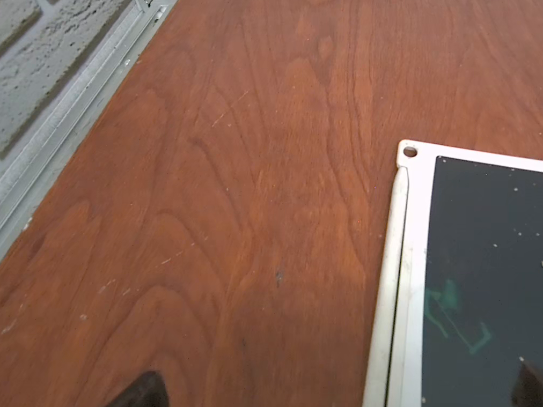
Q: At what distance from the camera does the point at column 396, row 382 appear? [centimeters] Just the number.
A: 14.1
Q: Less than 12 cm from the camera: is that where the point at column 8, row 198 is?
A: no
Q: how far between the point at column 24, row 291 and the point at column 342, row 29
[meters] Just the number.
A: 0.262
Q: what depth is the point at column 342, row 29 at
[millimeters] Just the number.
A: 287
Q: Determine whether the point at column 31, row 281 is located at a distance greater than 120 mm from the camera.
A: yes
